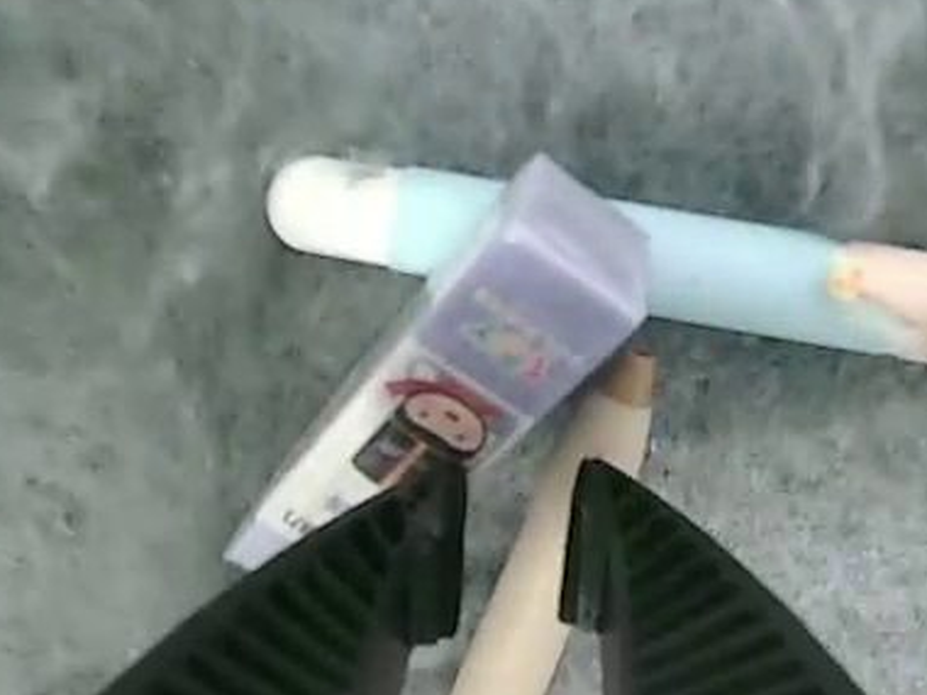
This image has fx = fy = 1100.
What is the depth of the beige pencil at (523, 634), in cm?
15.0
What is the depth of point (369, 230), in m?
0.133
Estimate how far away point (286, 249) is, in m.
0.138
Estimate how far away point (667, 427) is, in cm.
14.0
